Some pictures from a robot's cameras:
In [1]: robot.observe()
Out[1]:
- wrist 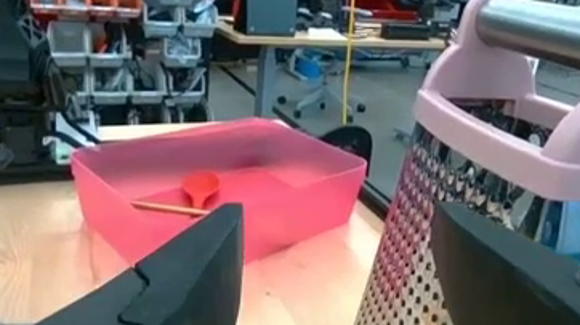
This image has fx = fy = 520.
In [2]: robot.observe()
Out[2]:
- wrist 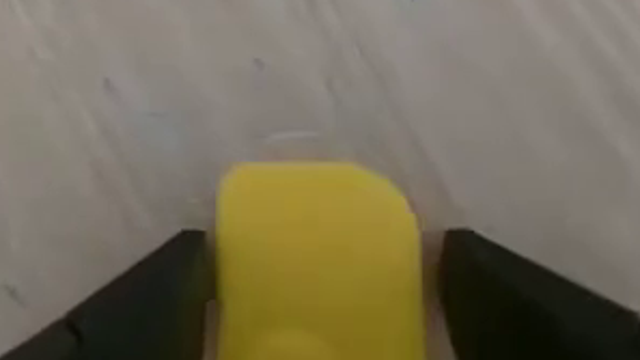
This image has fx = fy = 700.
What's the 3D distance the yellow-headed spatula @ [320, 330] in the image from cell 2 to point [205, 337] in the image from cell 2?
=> Around 0.7 inches.
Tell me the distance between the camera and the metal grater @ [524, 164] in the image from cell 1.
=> Around 7.3 inches.
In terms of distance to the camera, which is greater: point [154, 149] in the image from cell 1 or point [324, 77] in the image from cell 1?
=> Point [324, 77] in the image from cell 1.
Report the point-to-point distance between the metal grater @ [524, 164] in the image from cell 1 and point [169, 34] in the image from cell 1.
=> Around 79.6 inches.
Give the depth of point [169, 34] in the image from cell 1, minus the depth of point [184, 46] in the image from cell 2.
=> 76.8 inches.
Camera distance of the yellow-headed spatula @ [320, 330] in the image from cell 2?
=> Around 3.9 inches.
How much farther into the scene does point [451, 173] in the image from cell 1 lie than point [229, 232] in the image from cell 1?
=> Around 5.5 inches.
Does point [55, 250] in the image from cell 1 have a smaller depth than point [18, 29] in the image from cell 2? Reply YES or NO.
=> NO.
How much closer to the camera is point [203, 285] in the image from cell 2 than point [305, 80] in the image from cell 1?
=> 147.9 inches.
